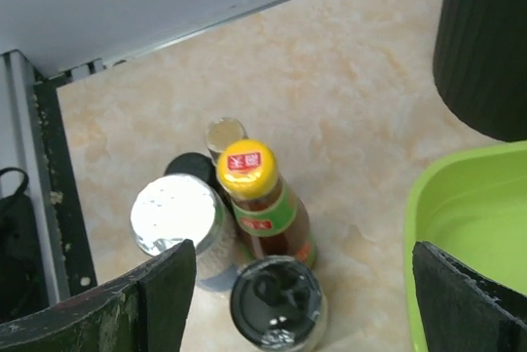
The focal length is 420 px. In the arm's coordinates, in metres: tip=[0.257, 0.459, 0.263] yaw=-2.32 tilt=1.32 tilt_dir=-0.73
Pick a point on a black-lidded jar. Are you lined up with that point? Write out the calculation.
Black-lidded jar: pixel (279, 299)
Spot straight below the gripper: (318, 318)
Error right in the image ≈ -0.025 m
Error up in the image ≈ 0.011 m
Image right, in the arm's axes = (cos(yaw), sin(yaw)) = (cos(-2.32), sin(-2.32)) = (-0.681, -0.732)
Image up, in the arm's axes = (-sin(yaw), cos(yaw)) = (0.732, -0.681)
Move = error right × image right + error up × image up = -0.025 × (-0.681, -0.732) + 0.011 × (0.732, -0.681) = (0.025, 0.011) m
Goal = tip + move = (0.257, 0.459) + (0.025, 0.011) = (0.282, 0.470) m
Length of the move = √(0.025² + 0.011²) = 0.027 m
Lined up (within 0.02 m)? 0.027 ≥ 0.02, so no
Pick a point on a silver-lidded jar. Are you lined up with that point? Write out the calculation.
Silver-lidded jar: pixel (178, 210)
Spot straight below the gripper: (318, 318)
Error right in the image ≈ -0.086 m
Error up in the image ≈ 0.059 m
Image right, in the arm's axes = (cos(yaw), sin(yaw)) = (cos(-2.32), sin(-2.32)) = (-0.681, -0.732)
Image up, in the arm's axes = (-sin(yaw), cos(yaw)) = (0.732, -0.681)
Move = error right × image right + error up × image up = -0.086 × (-0.681, -0.732) + 0.059 × (0.732, -0.681) = (0.102, 0.023) m
Goal = tip + move = (0.257, 0.459) + (0.102, 0.023) = (0.359, 0.482) m
Length of the move = √(0.102² + 0.023²) = 0.105 m
Lined up (within 0.02 m)? 0.105 ≥ 0.02, so no
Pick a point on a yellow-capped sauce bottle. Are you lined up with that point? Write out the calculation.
Yellow-capped sauce bottle: pixel (267, 207)
Spot straight below the gripper: (318, 318)
Error right in the image ≈ -0.028 m
Error up in the image ≈ 0.055 m
Image right, in the arm's axes = (cos(yaw), sin(yaw)) = (cos(-2.32), sin(-2.32)) = (-0.681, -0.732)
Image up, in the arm's axes = (-sin(yaw), cos(yaw)) = (0.732, -0.681)
Move = error right × image right + error up × image up = -0.028 × (-0.681, -0.732) + 0.055 × (0.732, -0.681) = (0.059, -0.017) m
Goal = tip + move = (0.257, 0.459) + (0.059, -0.017) = (0.316, 0.442) m
Length of the move = √(0.059² + (-0.017)²) = 0.061 m
Lined up (within 0.02 m)? 0.061 ≥ 0.02, so no
